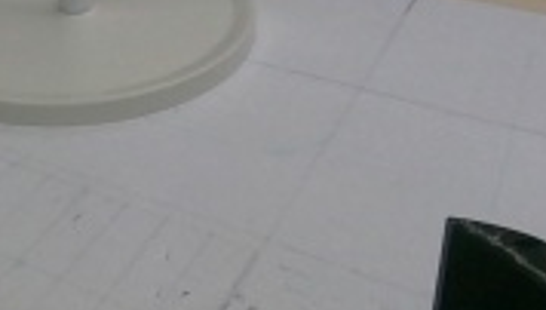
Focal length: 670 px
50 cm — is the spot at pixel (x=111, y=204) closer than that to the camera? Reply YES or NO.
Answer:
YES
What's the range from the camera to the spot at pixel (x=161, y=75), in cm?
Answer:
33.4 cm
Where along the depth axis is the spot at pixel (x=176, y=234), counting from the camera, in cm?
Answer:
26.1 cm
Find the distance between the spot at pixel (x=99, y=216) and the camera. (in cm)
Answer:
26.5 cm
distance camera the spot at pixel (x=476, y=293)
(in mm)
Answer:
98 mm
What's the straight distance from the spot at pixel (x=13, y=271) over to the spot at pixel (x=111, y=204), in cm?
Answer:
5.2 cm
